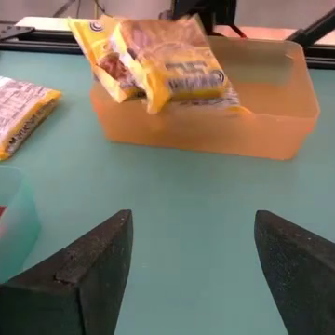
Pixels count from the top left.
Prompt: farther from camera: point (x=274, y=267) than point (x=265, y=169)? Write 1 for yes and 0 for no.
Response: 0

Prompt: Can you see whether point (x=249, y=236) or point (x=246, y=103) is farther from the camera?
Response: point (x=246, y=103)

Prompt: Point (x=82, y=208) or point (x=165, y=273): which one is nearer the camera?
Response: point (x=165, y=273)

